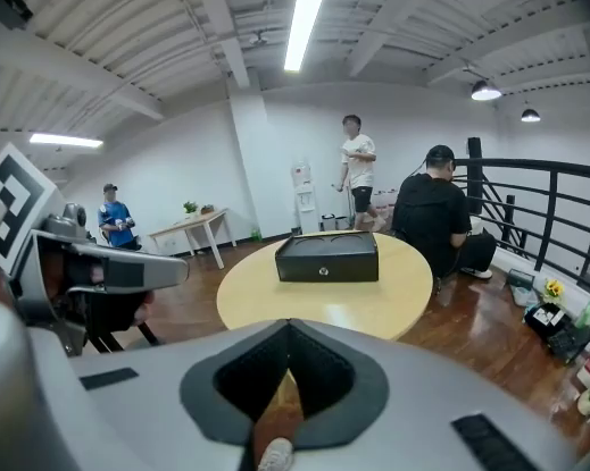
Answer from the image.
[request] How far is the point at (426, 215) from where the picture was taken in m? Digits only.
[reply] 0.89
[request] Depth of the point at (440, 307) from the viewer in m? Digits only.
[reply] 0.96
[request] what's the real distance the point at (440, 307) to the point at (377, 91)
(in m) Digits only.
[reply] 3.55
